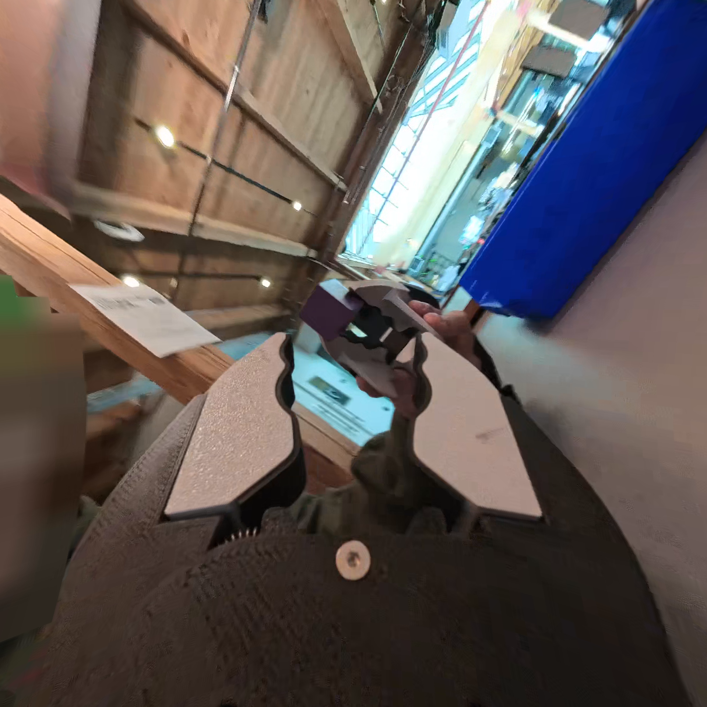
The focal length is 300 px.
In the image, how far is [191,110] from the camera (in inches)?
100.29

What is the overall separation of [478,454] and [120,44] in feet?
10.460

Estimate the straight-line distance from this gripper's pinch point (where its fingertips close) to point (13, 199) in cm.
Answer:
255.7

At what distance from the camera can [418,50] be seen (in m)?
4.337

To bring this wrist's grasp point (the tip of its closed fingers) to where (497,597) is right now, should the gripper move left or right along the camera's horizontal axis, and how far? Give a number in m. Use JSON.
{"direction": "right", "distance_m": 0.022}

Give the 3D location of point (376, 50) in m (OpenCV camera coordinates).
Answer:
(0.325, -4.215, 4.128)

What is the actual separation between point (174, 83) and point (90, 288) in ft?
7.550

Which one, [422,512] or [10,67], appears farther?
[10,67]

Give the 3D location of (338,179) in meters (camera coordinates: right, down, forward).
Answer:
(-0.235, -2.747, 4.674)

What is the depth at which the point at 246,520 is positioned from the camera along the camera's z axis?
2.55 inches

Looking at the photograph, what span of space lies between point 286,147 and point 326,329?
4481 millimetres

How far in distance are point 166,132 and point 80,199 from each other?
2.675ft

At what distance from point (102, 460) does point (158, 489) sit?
16.722ft

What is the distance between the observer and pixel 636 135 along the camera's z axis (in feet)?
0.894

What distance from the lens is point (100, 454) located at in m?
3.731

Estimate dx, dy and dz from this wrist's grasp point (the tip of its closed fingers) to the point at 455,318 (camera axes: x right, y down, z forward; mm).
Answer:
(79, -20, 88)

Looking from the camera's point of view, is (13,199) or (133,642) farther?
(13,199)

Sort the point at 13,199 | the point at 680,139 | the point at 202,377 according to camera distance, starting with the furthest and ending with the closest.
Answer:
the point at 13,199
the point at 202,377
the point at 680,139

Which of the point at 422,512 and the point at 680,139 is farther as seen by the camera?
the point at 680,139

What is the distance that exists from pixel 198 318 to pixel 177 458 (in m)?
4.416

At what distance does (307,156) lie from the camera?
147.07 inches

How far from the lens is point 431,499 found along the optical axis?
0.071 m

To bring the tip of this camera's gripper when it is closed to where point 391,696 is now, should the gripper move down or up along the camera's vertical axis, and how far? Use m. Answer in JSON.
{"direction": "down", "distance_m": 0.051}

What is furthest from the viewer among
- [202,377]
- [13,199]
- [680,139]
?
[13,199]

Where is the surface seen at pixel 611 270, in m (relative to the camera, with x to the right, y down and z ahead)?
(0.234, -0.075, 0.269)

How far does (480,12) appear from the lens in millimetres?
4479

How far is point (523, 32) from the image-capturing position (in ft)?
14.822
